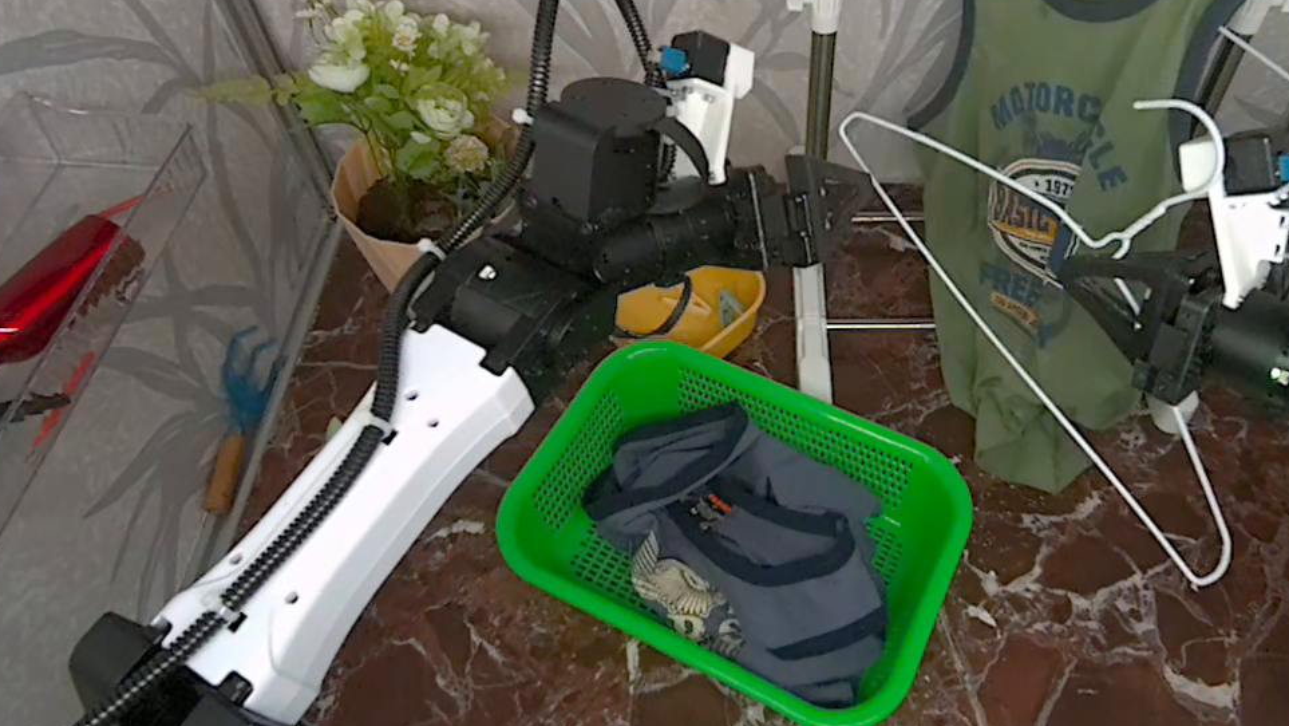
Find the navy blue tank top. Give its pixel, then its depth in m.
(767, 553), 0.814 m
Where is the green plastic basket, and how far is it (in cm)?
(918, 497), 88.5 cm
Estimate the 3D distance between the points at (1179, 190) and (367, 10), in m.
0.741
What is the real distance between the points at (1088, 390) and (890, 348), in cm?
22.4
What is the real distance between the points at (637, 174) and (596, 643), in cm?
52.1
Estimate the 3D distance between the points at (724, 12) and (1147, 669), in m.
0.770
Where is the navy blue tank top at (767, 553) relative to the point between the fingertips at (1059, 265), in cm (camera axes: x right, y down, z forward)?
-17.9, 23.6, 20.2
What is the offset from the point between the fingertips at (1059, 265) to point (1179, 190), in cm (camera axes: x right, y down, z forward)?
4.2, -4.0, -7.6
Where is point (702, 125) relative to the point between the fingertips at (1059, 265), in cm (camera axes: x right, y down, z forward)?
-22.2, -8.8, 0.7
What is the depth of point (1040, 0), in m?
0.853
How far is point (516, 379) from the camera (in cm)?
48.5
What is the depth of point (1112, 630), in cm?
88.5
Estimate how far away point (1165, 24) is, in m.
0.741
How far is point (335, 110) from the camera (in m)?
0.924
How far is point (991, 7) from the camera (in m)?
0.924
